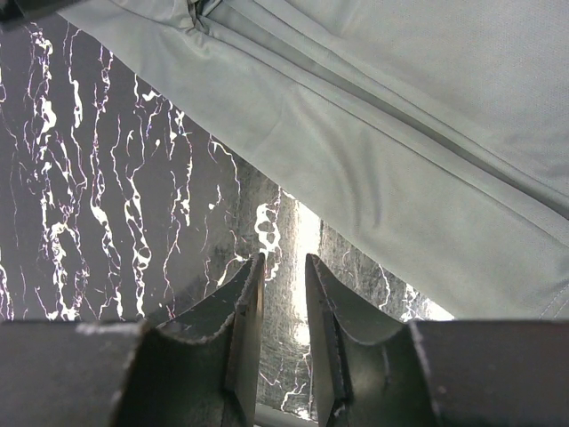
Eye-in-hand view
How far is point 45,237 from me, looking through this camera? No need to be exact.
Looks like 45 cm.
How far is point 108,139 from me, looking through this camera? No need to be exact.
Looks like 38 cm.
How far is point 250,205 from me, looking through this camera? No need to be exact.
Looks like 32 cm.
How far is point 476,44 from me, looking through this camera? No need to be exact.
Looks like 24 cm.
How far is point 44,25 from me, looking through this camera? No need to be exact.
Looks like 40 cm.
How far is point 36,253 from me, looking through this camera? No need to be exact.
Looks like 46 cm.
